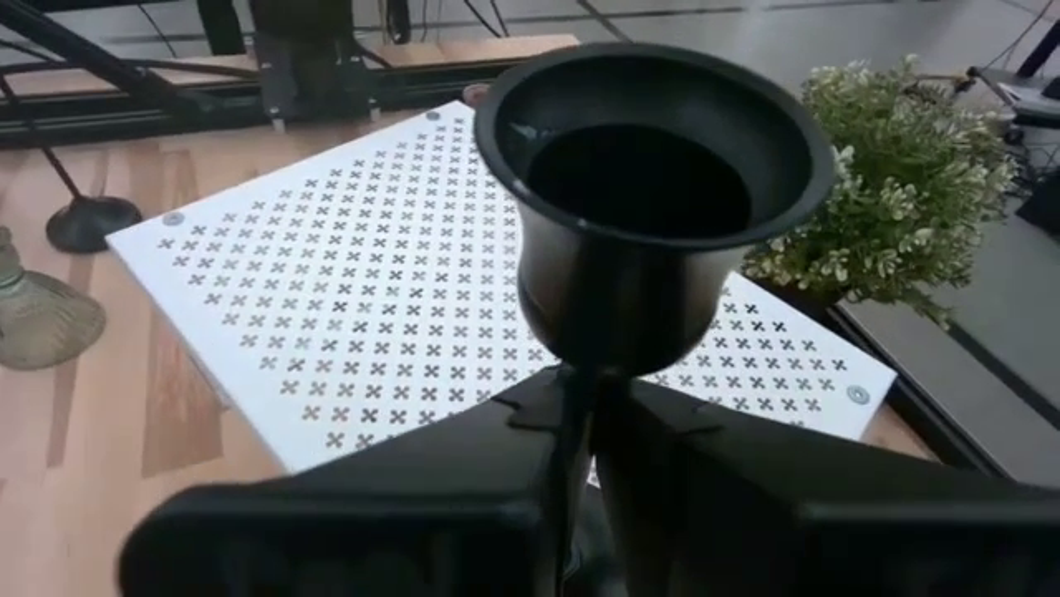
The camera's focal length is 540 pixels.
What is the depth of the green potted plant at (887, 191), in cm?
34.7
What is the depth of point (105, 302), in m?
0.42
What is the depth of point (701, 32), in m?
3.43
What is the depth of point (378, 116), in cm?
64.2
